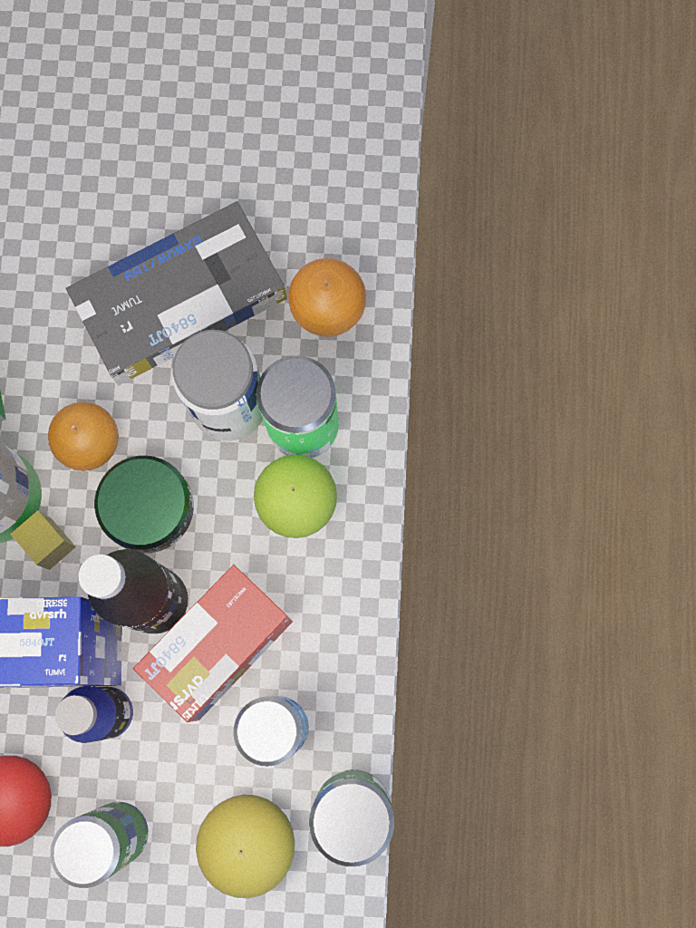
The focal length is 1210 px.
> Verify: the can at (144, 504) has smaller depth from the camera than the point at (414, 382).
yes
> Verify: the bottle at (94, 713) has smaller depth from the camera than the point at (35, 352).
yes
> Verify: the point at (682, 755) has smaller depth from the camera than the point at (103, 821).
no
